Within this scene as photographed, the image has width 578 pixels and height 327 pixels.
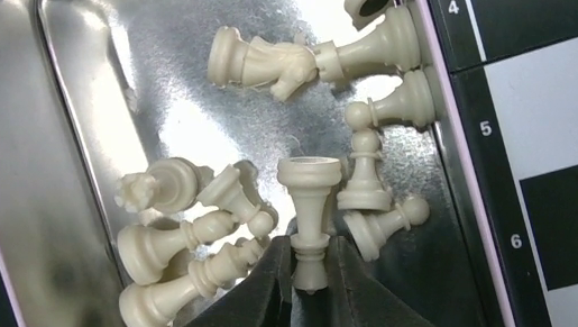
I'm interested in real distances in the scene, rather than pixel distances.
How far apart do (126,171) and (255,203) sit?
0.152 ft

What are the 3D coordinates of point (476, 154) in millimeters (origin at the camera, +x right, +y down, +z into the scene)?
(51, -2, 129)

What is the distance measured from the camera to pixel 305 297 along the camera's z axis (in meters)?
0.153

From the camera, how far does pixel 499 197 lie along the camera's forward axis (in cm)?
12.8

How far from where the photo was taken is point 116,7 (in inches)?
6.45

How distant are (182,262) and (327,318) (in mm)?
50

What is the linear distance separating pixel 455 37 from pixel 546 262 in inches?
2.56

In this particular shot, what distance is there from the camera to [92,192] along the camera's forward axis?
16.9cm

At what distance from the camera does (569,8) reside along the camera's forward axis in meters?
0.123

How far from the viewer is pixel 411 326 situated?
0.078 meters

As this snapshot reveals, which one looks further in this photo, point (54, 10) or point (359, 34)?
point (54, 10)

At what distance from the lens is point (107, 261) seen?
0.548 ft

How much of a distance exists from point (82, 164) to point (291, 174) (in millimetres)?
77

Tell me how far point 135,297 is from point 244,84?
73mm

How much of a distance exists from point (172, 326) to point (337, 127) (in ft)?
0.273

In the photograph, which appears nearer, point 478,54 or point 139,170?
point 478,54

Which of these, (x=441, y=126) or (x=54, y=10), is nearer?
(x=441, y=126)

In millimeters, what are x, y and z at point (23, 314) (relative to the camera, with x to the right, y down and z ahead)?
(-70, 40, 129)

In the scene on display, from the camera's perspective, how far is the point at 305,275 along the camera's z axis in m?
0.139

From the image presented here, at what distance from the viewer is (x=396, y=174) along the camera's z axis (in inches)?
5.66

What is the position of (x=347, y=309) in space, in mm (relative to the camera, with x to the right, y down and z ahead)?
(11, 27, 87)
